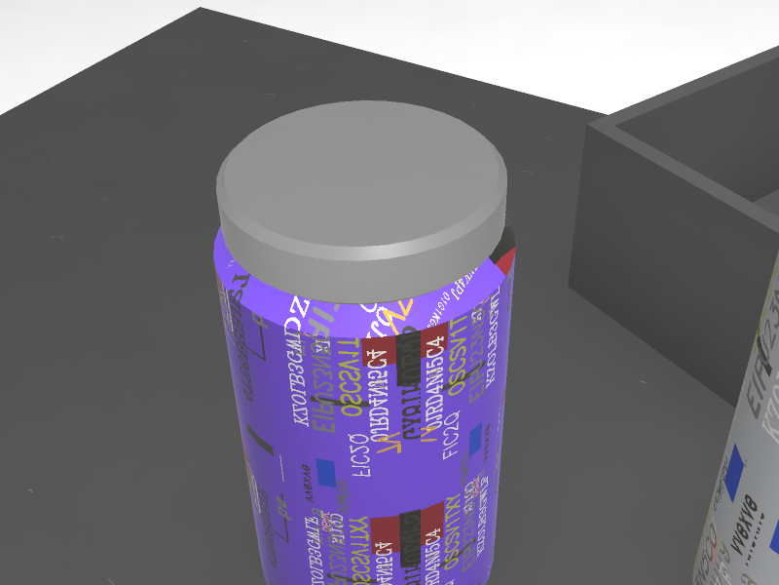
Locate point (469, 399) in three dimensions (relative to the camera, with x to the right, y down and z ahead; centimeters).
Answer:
(1.9, 2.5, 23.9)

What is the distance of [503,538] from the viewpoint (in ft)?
1.05

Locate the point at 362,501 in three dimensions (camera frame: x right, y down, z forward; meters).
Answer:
(-0.006, 0.050, 0.247)

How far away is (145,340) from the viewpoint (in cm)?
39.8

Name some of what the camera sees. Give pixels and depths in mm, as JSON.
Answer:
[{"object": "jar", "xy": [368, 340], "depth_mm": 215}]

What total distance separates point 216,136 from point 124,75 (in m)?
0.09

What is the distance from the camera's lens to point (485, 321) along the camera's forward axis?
22.8 centimetres

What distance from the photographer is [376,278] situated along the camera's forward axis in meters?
0.21

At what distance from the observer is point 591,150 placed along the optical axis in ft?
1.23

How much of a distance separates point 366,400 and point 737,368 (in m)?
0.18

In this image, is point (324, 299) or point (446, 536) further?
point (446, 536)

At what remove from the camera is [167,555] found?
1.046ft

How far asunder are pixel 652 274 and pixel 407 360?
0.18 meters

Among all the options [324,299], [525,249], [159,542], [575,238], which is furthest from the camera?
[525,249]

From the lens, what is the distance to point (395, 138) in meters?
0.24

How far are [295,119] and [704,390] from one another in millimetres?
200

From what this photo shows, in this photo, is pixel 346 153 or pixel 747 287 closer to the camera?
pixel 346 153

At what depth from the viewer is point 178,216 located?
0.46 m
